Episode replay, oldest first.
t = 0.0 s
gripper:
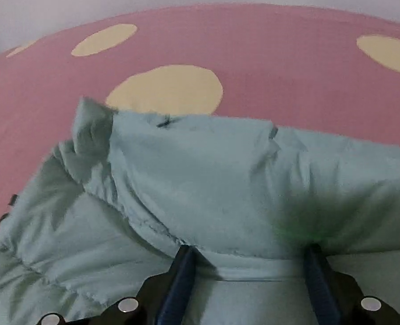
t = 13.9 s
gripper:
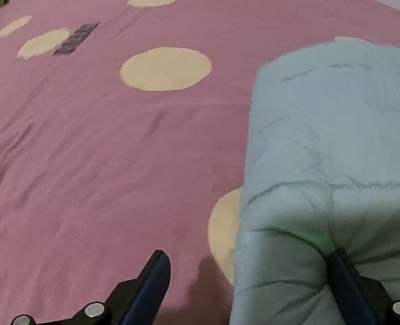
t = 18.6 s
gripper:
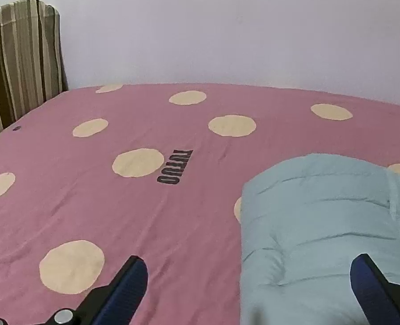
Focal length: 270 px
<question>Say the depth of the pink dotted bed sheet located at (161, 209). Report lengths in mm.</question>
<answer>415 millimeters</answer>
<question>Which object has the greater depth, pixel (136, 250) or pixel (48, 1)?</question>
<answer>Pixel (48, 1)</answer>
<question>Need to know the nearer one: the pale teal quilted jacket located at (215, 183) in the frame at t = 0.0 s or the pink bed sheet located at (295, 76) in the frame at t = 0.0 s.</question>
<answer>The pale teal quilted jacket</answer>
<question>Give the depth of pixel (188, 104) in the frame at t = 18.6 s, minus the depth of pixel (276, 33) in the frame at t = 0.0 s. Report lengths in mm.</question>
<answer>467 millimeters</answer>
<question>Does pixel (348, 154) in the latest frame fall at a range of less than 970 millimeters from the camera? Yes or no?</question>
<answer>Yes</answer>
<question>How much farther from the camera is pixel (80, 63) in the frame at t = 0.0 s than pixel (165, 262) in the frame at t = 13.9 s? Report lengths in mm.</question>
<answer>208 millimeters</answer>
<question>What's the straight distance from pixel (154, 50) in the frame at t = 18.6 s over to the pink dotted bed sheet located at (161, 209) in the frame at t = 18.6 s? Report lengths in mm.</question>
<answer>685 millimeters</answer>
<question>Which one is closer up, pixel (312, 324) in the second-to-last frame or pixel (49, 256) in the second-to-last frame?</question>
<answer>Pixel (312, 324) in the second-to-last frame</answer>
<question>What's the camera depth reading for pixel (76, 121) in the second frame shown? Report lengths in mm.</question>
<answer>244 millimeters</answer>
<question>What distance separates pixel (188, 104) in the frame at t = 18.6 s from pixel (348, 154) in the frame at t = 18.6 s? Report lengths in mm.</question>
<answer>438 millimeters</answer>
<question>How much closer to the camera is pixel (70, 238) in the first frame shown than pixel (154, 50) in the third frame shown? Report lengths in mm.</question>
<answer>787 millimeters</answer>
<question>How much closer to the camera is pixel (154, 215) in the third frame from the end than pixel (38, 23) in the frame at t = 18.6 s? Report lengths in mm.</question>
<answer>770 millimeters</answer>
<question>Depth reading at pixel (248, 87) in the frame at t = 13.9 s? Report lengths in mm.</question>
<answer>263 millimeters</answer>
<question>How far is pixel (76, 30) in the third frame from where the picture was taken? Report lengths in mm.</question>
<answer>971 millimeters</answer>
